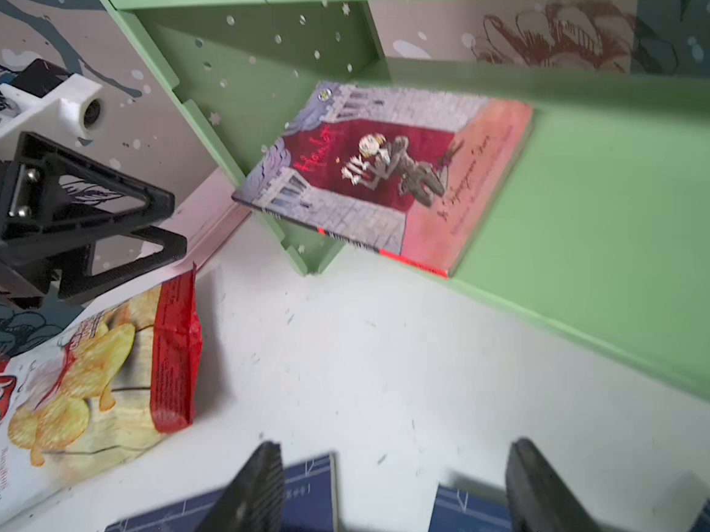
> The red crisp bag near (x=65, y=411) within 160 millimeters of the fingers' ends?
no
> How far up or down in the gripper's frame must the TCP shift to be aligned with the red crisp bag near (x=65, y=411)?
down by 191 millimeters
